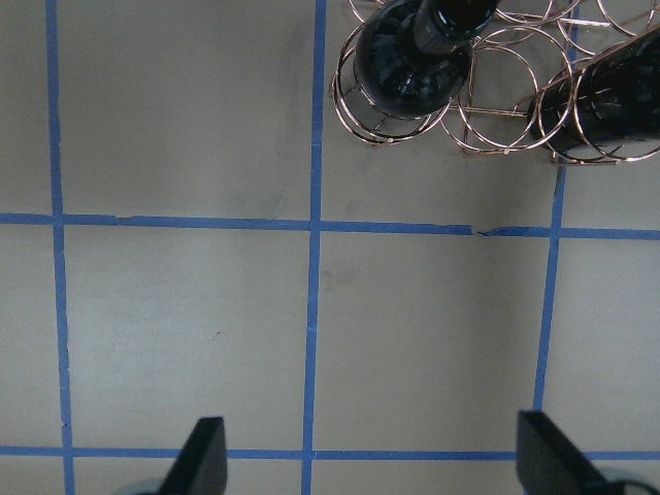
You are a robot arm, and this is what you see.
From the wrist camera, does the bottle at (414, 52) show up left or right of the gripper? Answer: right
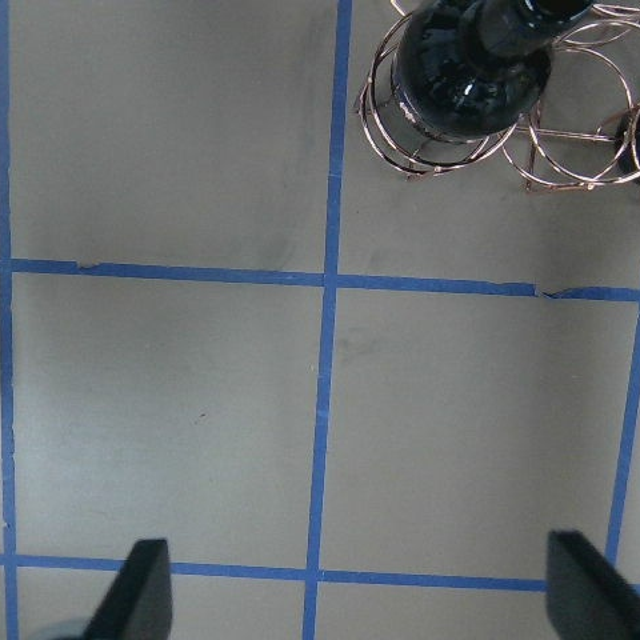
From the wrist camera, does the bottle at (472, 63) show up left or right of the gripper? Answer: right
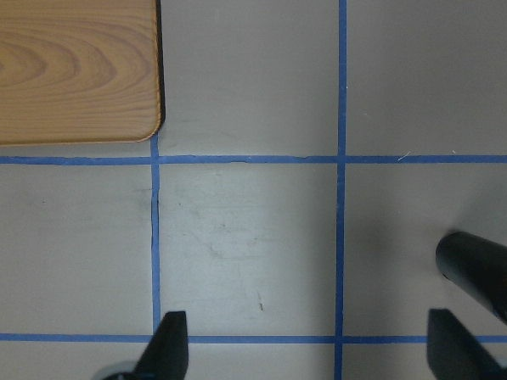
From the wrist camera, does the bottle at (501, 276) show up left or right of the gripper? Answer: right
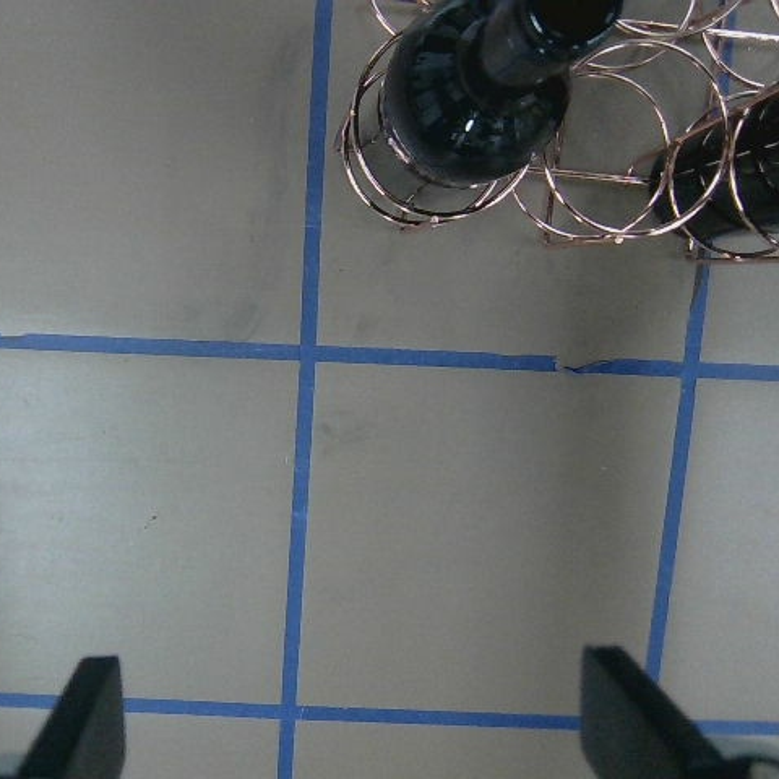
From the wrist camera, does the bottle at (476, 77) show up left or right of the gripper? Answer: right
